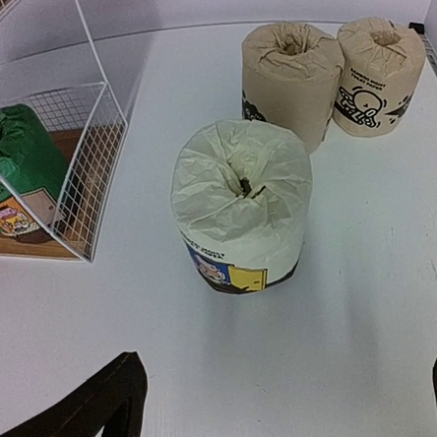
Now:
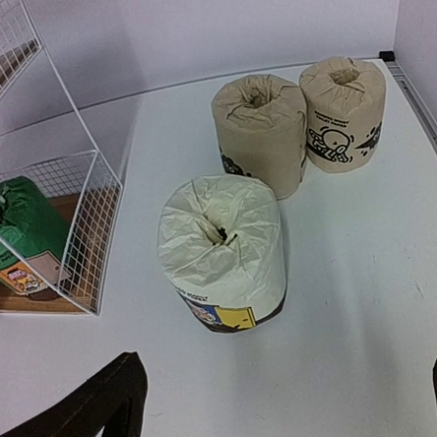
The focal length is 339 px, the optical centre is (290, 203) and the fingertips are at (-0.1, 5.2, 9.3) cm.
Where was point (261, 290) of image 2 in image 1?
[282, 252]
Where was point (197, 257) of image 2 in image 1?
[217, 208]
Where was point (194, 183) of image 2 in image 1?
[218, 126]
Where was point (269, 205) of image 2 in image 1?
[302, 159]
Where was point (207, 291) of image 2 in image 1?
[225, 248]
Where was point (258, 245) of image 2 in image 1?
[290, 201]
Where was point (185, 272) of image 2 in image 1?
[203, 224]
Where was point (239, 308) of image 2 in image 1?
[255, 269]
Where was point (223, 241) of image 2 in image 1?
[247, 193]
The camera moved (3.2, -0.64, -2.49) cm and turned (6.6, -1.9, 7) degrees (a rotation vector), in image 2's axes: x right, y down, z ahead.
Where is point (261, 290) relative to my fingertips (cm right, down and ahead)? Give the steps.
Same point in image 1: (282, 252)
Lens distortion: small
Corrected for the turn = (282, 252) rotated by (-6.6, 1.9, -7) degrees = (302, 293)
Disparity in x = 302 - 261 = 41 px
Pixels from centre = 302 - 290 = 12 px
Depth = (focal length × move right - pixels from centre × move ahead) / disparity = (339 × 3.2 - 12 × (-2.49)) / 41 = (1084.8 - (-29.88)) / 41 = 1114.68 / 41 = 27.2 cm
Right of the camera ≈ -2.4 cm
Down from the camera ≈ 7.2 cm
Offset = (right, down, depth) - fingertips = (-2.4, 7.2, 27.2) - (-0.1, 5.2, 9.3) = (-2.3, 2.0, 17.9) cm
Between the fingers? no
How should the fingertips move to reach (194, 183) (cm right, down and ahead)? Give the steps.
Same point in image 1: (218, 126)
Lens distortion: small
Corrected for the turn = (218, 126) rotated by (-6.6, 1.9, -7) degrees = (225, 175)
Disparity in x = 225 - 194 = 31 px
Pixels from centre = 225 - 290 = -65 px
Depth = (focal length × move right - pixels from centre × move ahead) / disparity = (339 × 3.2 - (-65) × (-2.49)) / 31 = (1084.8 - 161.85) / 31 = 922.95 / 31 = 29.8 cm
Right of the camera ≈ -8.7 cm
Down from the camera ≈ -1.8 cm
Offset = (right, down, depth) - fingertips = (-8.7, -1.8, 29.8) - (-0.1, 5.2, 9.3) = (-8.6, -7.0, 20.5) cm
Between the fingers? no
